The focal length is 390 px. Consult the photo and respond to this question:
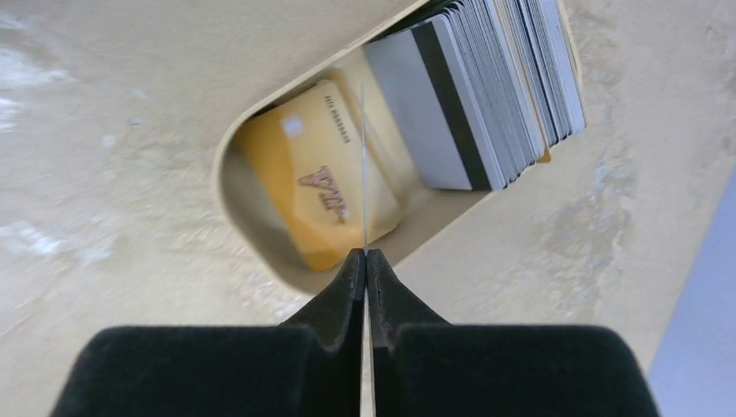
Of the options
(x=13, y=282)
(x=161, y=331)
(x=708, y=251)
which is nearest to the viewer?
(x=161, y=331)

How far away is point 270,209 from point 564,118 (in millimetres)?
158

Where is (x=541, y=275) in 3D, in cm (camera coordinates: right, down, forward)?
(13.1, 5.1, 29.2)

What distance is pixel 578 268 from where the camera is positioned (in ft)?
0.996

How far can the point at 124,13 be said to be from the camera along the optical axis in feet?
0.554

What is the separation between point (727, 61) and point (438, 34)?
0.934 feet

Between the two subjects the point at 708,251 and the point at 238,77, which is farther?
the point at 708,251

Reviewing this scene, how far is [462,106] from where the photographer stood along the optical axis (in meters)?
0.181

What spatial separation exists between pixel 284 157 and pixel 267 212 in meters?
0.036

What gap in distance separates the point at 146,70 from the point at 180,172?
0.048 metres

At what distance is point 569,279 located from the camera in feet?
0.995

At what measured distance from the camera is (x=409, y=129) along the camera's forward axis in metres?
0.217

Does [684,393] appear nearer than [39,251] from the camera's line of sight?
No

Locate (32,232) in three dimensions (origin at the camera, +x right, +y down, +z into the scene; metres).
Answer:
(-0.154, 0.011, 0.178)

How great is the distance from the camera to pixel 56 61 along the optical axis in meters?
0.165

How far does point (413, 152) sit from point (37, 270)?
0.197m

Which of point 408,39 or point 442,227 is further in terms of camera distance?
point 442,227

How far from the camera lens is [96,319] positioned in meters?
0.196

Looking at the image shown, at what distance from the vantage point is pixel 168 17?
175 mm

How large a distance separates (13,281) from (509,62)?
0.250 metres

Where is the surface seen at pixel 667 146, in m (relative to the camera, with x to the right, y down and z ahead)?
(0.235, -0.048, 0.303)

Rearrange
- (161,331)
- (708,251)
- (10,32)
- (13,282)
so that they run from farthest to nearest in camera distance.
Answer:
(708,251), (13,282), (10,32), (161,331)

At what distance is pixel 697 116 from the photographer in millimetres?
306
